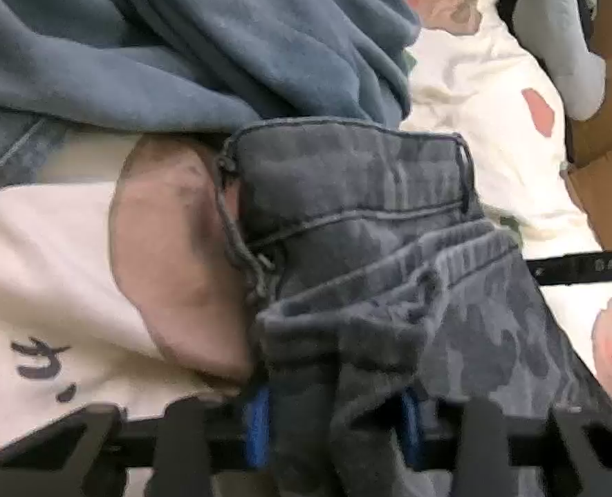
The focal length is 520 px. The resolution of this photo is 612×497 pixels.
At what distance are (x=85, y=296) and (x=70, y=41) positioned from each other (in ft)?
0.300

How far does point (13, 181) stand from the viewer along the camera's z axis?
0.477 feet

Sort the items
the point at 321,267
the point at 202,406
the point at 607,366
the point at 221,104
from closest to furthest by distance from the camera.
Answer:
the point at 202,406
the point at 321,267
the point at 221,104
the point at 607,366

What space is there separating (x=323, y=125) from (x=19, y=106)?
103mm

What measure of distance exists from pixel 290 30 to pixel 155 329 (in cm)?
15.1

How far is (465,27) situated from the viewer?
1.692 ft

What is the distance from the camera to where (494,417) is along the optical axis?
0.285 ft

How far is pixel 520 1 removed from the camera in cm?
56.9

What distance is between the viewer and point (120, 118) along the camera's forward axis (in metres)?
0.171

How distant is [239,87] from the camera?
22.3 centimetres

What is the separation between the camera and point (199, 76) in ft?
0.725

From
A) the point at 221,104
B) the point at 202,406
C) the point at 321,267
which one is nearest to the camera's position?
the point at 202,406

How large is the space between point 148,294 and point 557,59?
2.034ft

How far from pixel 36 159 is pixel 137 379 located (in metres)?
0.080

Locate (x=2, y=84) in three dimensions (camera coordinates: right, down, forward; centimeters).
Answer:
(-9.4, -5.0, 13.1)

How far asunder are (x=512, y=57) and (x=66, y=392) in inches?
22.60

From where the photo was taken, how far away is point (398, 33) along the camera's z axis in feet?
1.000

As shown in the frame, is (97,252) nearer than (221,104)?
Yes

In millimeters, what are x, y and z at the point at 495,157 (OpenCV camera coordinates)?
(183, -88, 465)

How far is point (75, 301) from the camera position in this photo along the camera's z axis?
144 mm

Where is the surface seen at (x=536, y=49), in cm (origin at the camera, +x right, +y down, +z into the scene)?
(30.0, -26.1, 58.3)

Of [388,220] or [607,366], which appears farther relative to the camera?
[607,366]

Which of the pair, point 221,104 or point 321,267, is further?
point 221,104
